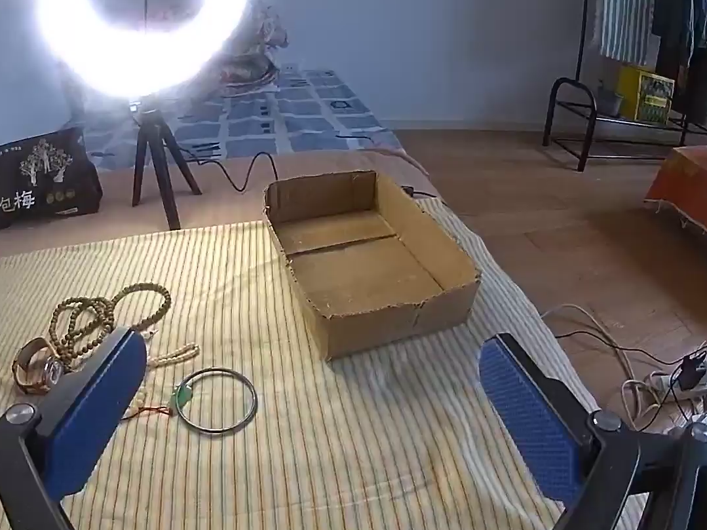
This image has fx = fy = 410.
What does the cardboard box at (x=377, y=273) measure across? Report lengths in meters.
0.18

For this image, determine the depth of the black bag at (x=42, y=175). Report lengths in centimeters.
56

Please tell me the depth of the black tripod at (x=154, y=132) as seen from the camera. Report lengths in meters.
0.54

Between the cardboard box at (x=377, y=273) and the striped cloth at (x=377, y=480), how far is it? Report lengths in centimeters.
25

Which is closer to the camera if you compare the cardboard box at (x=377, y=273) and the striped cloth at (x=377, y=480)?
striped cloth

